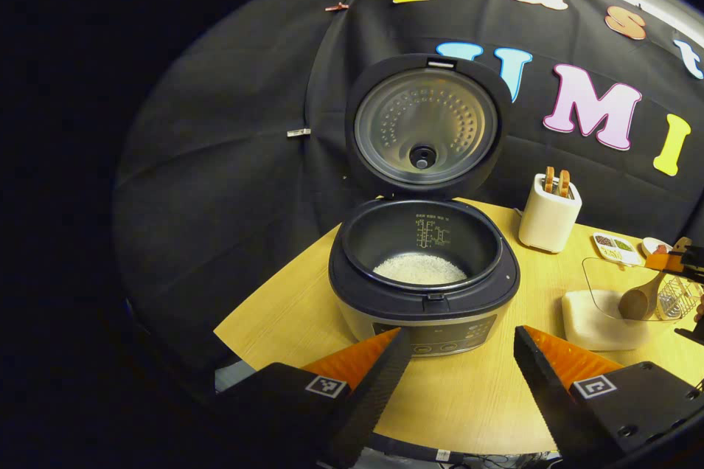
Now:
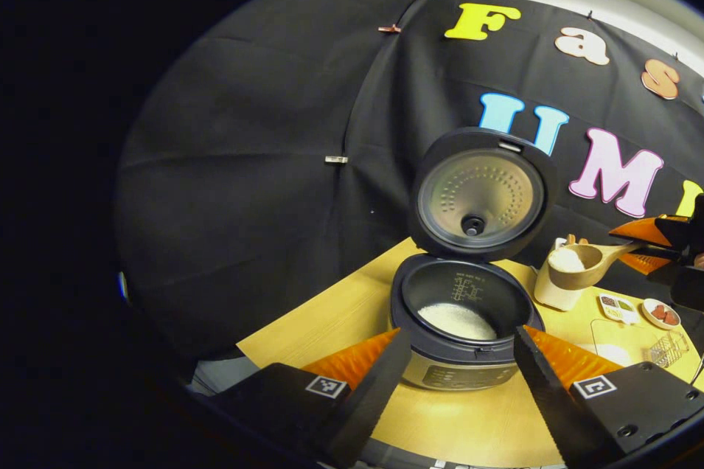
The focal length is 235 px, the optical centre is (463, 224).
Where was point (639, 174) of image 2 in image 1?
[617, 106]
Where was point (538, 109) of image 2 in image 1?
[498, 51]
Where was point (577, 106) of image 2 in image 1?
[540, 46]
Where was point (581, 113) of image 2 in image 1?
[545, 51]
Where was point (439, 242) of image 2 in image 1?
[389, 181]
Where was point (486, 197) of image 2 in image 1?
[431, 124]
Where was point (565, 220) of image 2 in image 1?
[543, 154]
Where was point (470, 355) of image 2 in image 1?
[419, 300]
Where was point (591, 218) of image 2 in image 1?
[573, 153]
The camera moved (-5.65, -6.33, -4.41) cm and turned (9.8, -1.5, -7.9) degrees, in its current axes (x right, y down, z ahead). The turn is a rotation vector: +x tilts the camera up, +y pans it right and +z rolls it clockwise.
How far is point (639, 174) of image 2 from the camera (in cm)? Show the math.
In image 1: (617, 106)
Lens distortion: too large to triangulate
Depth by eye ≈ 69.9 cm
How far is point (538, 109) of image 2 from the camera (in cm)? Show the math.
In image 1: (498, 51)
Lens distortion: too large to triangulate
Depth by eye ≈ 73.2 cm
